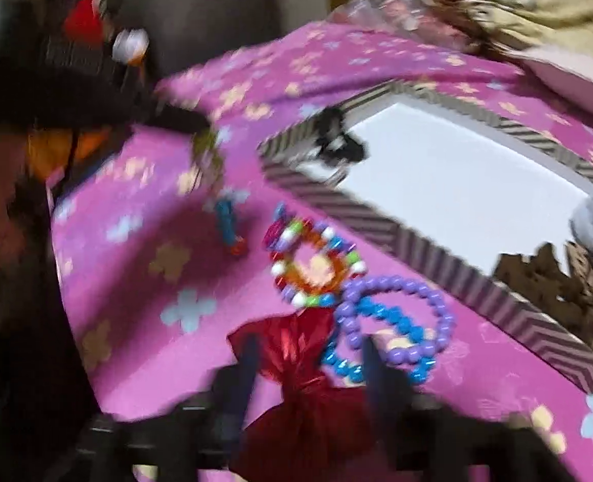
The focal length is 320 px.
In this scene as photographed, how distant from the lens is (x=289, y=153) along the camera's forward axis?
298 mm

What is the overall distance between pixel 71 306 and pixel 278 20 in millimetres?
1834

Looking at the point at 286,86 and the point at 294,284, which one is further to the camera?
the point at 286,86

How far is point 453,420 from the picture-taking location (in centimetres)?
6.5

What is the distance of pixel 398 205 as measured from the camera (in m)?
0.247

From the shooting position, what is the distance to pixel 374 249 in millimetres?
221

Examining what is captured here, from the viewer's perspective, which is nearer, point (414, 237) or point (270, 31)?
point (414, 237)

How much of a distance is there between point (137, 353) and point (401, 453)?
19.0 cm

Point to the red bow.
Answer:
[301, 402]

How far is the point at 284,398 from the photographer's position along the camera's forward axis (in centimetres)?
15.0

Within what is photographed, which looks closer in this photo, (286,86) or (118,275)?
(118,275)

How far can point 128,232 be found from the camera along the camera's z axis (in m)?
0.281

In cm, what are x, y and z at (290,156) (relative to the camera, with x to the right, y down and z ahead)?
(-0.6, -8.3, 30.1)

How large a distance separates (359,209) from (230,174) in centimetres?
15.9

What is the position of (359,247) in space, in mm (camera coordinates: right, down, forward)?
(46, 4, 224)

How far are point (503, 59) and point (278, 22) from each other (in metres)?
1.334

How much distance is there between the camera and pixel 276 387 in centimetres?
16.5

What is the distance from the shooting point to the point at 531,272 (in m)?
0.166

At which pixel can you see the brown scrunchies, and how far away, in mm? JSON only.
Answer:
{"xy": [572, 295], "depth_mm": 143}
